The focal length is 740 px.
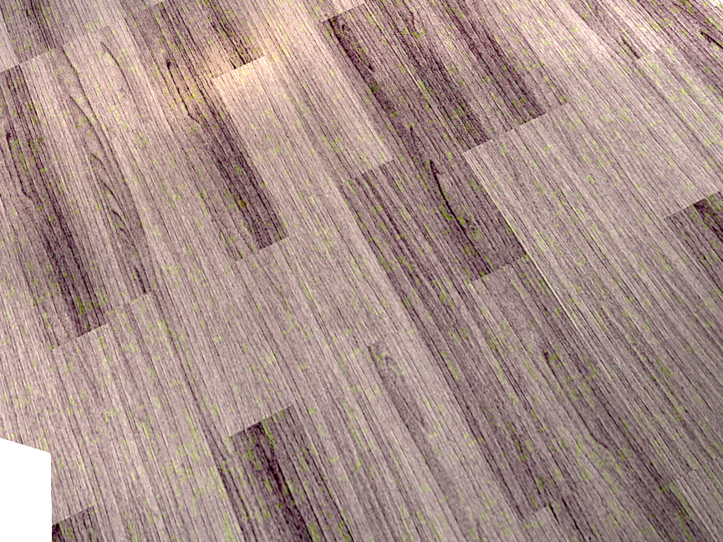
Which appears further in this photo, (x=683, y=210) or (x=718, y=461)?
(x=683, y=210)

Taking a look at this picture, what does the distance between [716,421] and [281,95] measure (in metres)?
0.98

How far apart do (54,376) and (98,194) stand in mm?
363

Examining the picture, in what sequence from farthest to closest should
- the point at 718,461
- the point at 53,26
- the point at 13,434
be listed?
1. the point at 53,26
2. the point at 13,434
3. the point at 718,461

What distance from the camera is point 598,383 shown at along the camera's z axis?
48.5 inches

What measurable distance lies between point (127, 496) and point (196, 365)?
0.24m

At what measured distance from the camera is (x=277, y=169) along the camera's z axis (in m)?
1.43

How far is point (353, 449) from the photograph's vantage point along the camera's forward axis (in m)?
1.23

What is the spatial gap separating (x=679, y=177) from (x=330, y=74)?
2.29ft

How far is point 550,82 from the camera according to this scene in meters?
1.45

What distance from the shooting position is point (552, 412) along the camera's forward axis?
1222 millimetres

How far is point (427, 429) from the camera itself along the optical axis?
4.03ft

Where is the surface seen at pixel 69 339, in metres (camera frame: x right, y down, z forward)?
(-0.53, 0.12, 1.34)

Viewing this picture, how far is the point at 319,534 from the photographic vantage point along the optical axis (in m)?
1.18

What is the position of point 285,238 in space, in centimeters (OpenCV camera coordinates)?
(-14, -6, 137)

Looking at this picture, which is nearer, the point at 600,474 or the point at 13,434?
the point at 600,474

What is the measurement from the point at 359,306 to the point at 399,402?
18cm

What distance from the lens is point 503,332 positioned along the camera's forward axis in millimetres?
1276

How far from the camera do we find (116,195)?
144 centimetres

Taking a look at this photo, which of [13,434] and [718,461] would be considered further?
[13,434]

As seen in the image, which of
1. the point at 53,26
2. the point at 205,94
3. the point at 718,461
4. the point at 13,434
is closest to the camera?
the point at 718,461

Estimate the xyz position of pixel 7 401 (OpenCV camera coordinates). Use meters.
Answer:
(-0.62, 0.23, 1.31)

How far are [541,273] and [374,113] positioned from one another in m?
0.45
